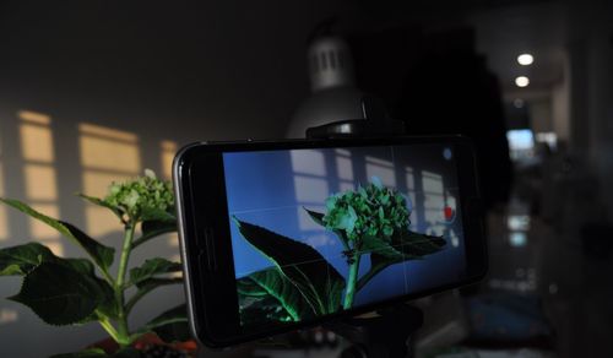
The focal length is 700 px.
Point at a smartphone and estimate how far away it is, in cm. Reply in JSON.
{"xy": [323, 229], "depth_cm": 33.4}
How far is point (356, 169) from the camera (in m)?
0.350
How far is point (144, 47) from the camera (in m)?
0.458
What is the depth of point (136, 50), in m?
0.453
